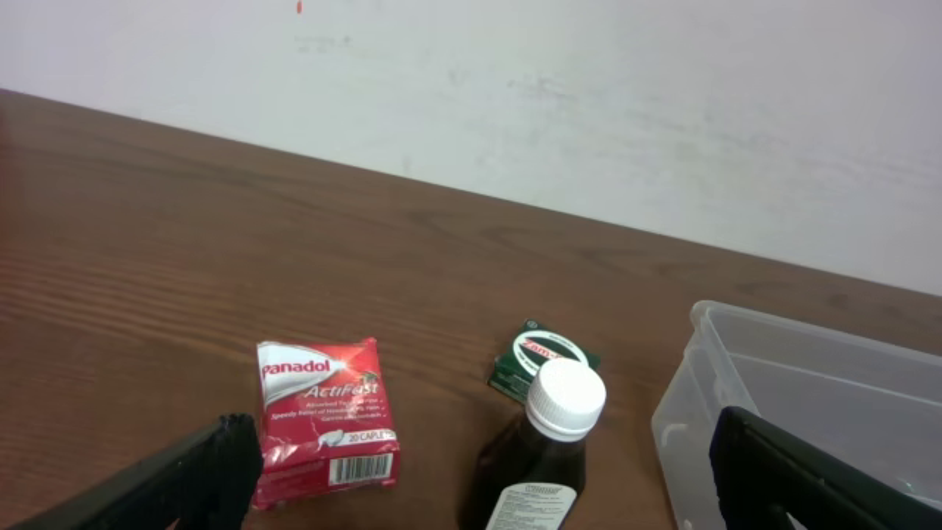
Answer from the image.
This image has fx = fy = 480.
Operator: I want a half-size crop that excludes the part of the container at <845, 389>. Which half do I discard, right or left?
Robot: right
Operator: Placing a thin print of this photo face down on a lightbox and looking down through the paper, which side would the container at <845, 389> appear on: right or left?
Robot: left
